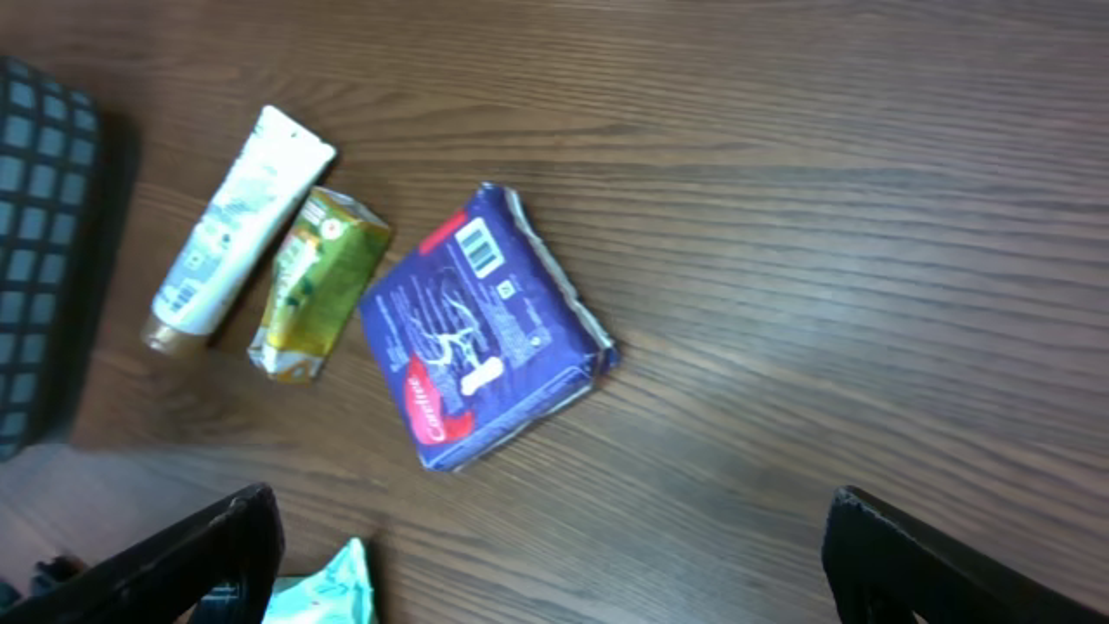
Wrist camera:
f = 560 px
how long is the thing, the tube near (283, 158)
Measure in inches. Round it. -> about 8 in
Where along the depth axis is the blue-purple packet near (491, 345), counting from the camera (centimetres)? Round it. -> about 31 cm
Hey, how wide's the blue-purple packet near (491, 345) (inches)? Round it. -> about 5 in
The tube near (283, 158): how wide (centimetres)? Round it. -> about 5 cm
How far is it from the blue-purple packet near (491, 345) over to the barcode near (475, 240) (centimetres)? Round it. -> about 6 cm
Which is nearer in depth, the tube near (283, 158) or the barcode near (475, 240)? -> the barcode
